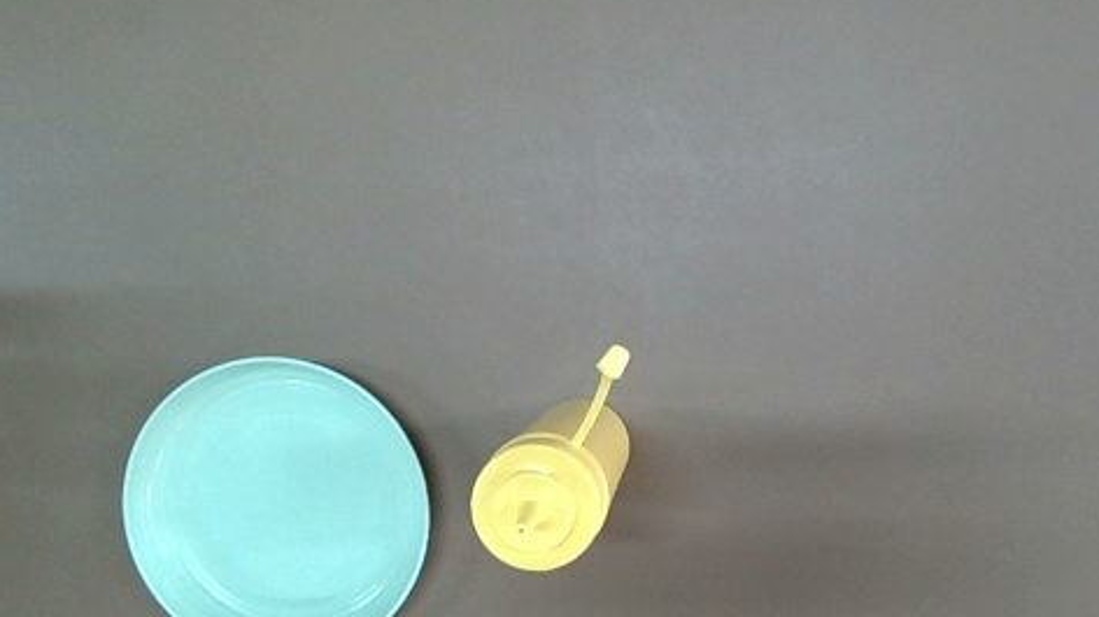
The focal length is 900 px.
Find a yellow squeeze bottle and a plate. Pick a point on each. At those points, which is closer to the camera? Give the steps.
Yellow squeeze bottle: at (541, 497), depth: about 41.4 cm
Plate: at (278, 506), depth: about 58.7 cm
Compare the depths: 41.4 < 58.7
Closer to the camera: yellow squeeze bottle
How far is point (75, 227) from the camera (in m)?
0.583
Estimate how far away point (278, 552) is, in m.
0.589
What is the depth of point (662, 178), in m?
0.569
